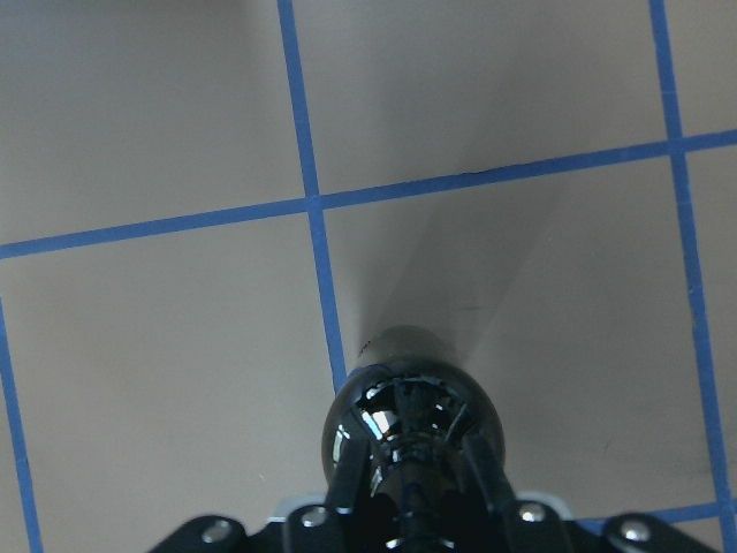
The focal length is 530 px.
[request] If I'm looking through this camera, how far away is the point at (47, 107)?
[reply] about 14.7in
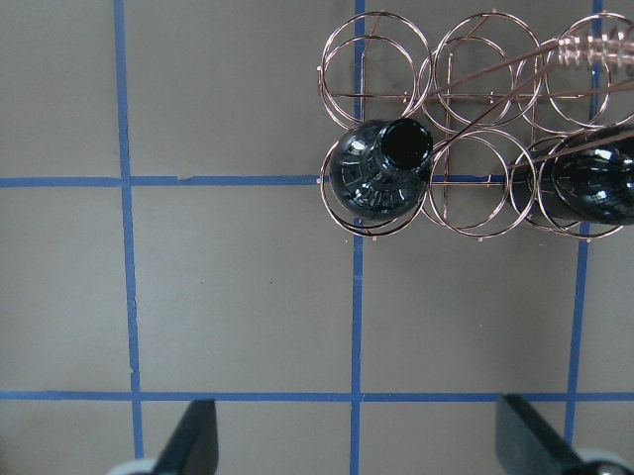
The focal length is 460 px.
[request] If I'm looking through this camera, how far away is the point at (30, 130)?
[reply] about 18.7in
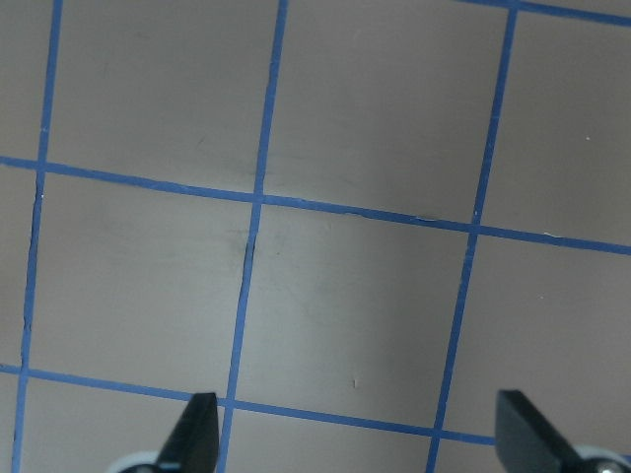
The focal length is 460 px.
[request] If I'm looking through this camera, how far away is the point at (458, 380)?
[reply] about 20.3in
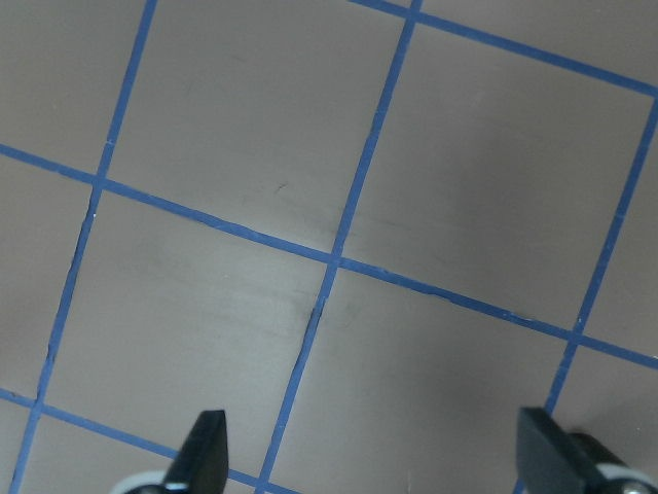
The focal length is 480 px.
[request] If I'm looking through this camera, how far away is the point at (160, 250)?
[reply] about 18.4in
